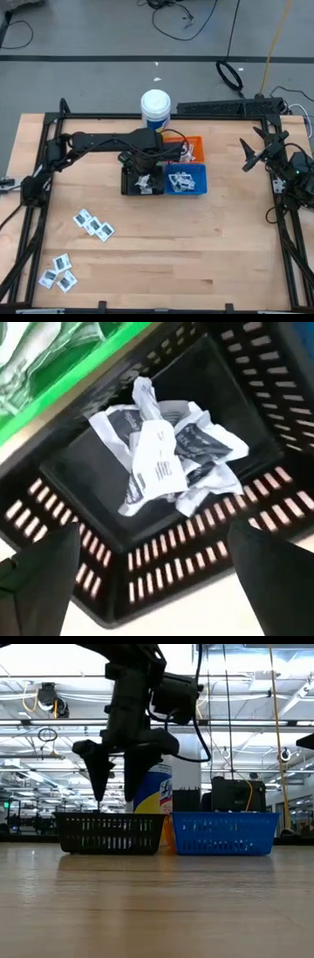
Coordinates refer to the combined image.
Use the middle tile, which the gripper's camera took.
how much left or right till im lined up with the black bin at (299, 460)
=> Right 0.083 metres.
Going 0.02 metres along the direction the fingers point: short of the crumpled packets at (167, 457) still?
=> Yes.
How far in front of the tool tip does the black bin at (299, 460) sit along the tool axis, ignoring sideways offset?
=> About 0.050 metres.
